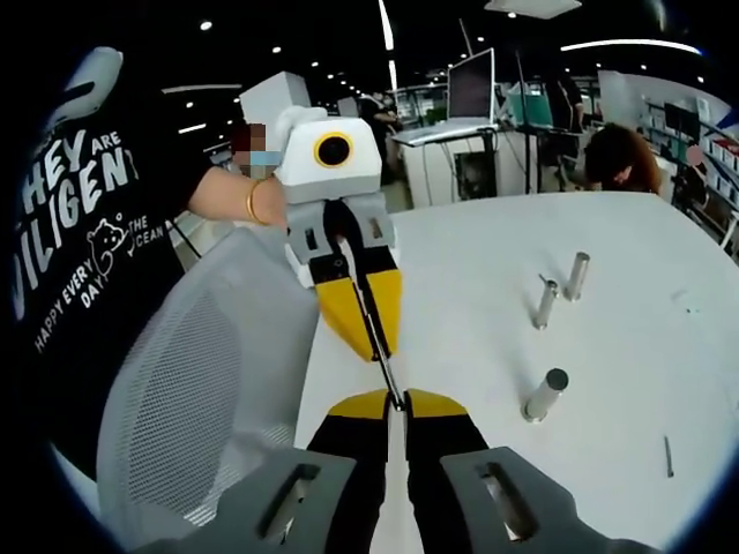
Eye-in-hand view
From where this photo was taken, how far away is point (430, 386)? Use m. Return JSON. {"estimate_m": 0.220}
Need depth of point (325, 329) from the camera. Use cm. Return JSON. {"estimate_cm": 31.2}
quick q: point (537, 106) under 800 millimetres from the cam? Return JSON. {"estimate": false}
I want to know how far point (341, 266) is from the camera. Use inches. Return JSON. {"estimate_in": 5.7}
